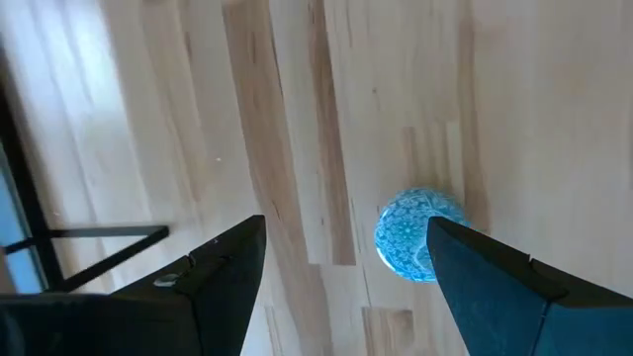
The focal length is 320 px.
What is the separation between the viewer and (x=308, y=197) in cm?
29.6

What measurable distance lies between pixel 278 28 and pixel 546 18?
0.196 m

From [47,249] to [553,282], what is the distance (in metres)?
0.565

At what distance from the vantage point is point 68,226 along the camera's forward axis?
0.421 m

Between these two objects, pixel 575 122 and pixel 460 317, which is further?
pixel 575 122

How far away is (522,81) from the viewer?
222 mm

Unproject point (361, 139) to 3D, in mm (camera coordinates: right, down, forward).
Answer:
(36, -35, 268)

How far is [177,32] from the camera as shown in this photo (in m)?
0.303

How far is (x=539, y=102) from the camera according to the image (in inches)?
8.72

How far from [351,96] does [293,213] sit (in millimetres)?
120

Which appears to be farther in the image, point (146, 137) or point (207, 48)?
point (146, 137)

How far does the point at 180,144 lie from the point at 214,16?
0.424ft

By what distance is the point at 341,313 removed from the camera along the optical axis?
0.311 m

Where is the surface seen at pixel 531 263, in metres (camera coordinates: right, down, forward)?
(0.048, 0.018, 0.072)

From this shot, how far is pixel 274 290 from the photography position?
331 mm

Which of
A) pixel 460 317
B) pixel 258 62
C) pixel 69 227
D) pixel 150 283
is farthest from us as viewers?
pixel 69 227

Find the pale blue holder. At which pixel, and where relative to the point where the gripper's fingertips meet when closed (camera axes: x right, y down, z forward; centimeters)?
[417,235], offset (5.9, 1.9, 11.3)

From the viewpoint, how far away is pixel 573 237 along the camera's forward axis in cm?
23.3
